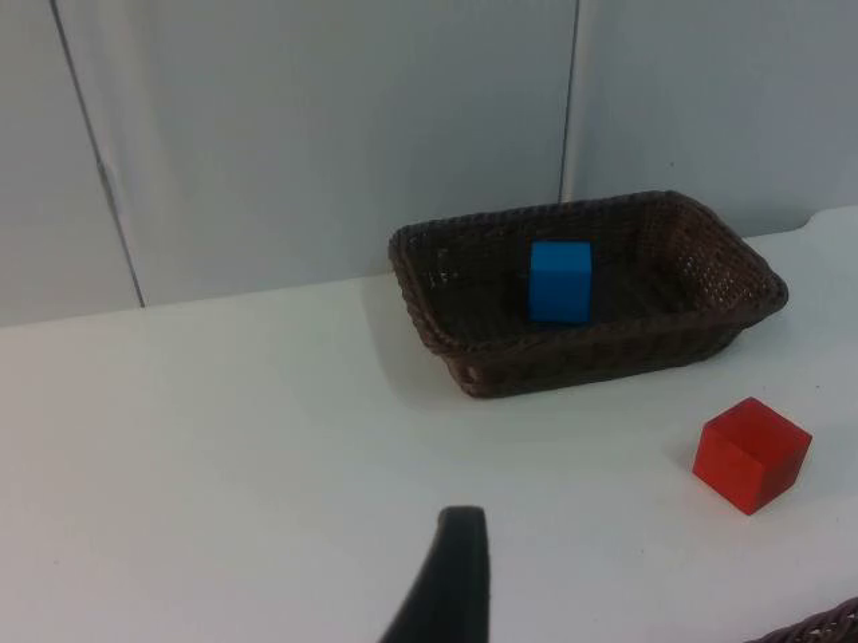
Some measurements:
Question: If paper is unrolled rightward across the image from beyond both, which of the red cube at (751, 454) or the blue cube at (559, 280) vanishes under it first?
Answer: The blue cube

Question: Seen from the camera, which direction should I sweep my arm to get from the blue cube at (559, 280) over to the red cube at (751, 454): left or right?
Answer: Right

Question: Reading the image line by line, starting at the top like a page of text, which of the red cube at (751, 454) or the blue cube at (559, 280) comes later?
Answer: The red cube

